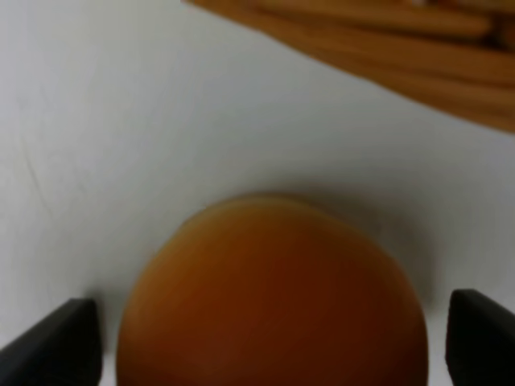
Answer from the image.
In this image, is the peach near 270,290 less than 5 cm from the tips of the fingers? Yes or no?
yes

